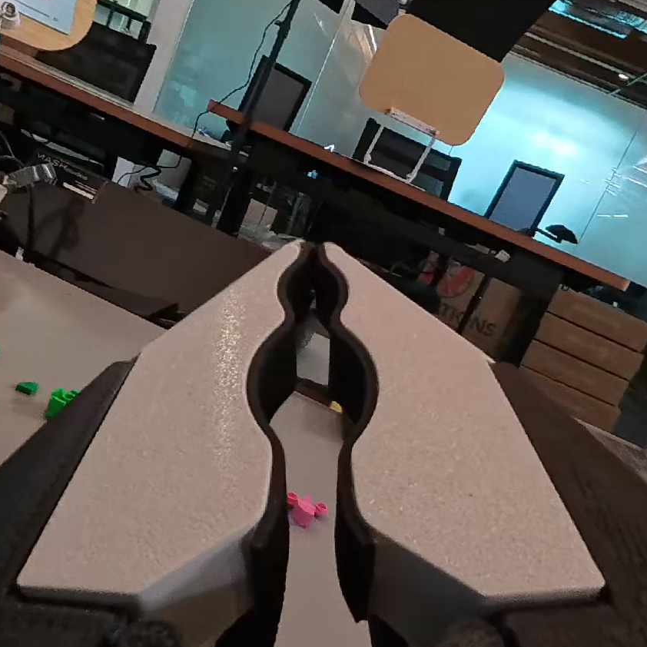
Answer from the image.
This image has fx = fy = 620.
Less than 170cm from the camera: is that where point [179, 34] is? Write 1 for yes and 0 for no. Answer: 0
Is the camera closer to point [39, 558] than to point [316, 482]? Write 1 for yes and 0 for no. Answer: 1
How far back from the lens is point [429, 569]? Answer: About 6.8cm from the camera.
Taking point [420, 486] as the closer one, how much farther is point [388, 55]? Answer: It's 144.1cm farther away.
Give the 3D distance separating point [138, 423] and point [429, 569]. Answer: Looks like 4.3cm.
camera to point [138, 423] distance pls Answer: Maybe 8.5cm.
